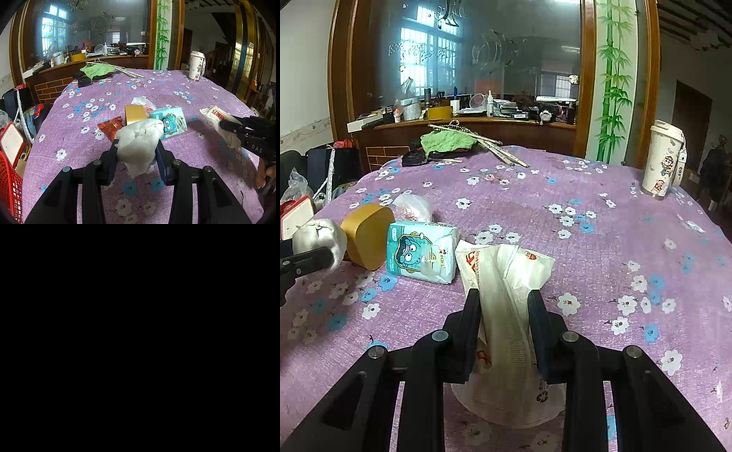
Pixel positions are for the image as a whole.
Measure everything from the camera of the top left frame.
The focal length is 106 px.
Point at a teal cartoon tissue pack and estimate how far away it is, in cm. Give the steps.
Position in the image: (170, 121)
Endpoints: (164, 107), (173, 136)
Apparent size = sqrt((173 - 164)**2 + (136 - 107)**2) = 30 px
Real size ~ 5.9 cm
Distance = focal length * real size / apparent size = 106 * 5.9 / 30 = 20.8 cm
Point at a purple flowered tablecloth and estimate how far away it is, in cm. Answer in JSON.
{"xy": [86, 146], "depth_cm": 17.8}
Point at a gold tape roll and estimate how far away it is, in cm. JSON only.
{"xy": [135, 113], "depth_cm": 16.5}
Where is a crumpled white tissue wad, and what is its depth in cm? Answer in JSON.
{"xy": [140, 136], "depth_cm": 9.8}
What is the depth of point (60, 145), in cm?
16.9
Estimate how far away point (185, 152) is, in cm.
17.8
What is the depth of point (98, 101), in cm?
31.1
